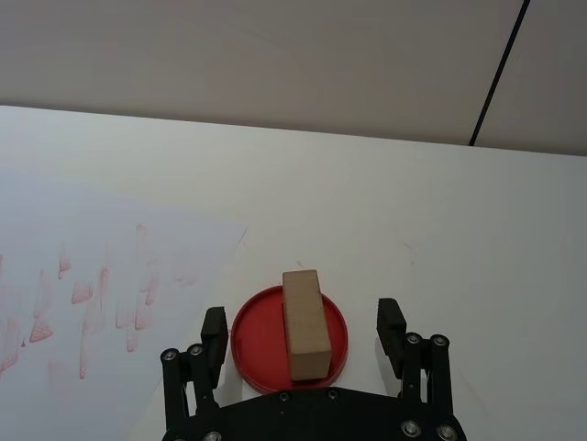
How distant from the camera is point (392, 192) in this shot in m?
0.305

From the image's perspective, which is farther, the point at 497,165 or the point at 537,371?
the point at 497,165

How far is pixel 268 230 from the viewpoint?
0.280 m

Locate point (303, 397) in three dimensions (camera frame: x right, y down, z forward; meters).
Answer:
(0.004, 0.055, 0.113)

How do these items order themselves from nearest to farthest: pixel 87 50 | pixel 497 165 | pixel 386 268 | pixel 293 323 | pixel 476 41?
pixel 293 323 < pixel 386 268 < pixel 476 41 < pixel 497 165 < pixel 87 50

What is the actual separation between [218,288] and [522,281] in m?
0.209

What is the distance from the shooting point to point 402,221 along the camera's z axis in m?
0.284

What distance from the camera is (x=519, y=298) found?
0.239 m

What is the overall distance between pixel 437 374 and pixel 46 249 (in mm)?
272

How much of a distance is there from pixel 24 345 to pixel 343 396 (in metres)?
0.207

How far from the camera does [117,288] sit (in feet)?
0.800

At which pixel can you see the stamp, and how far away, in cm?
(305, 324), 17.6 cm

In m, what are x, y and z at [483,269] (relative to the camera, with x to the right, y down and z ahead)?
(0.136, 0.035, 0.254)

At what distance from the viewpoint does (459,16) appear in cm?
27.7

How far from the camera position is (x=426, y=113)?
1.114 feet

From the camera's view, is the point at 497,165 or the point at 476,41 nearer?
the point at 476,41

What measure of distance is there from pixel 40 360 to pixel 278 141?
0.251 m

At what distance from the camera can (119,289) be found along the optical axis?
9.57 inches
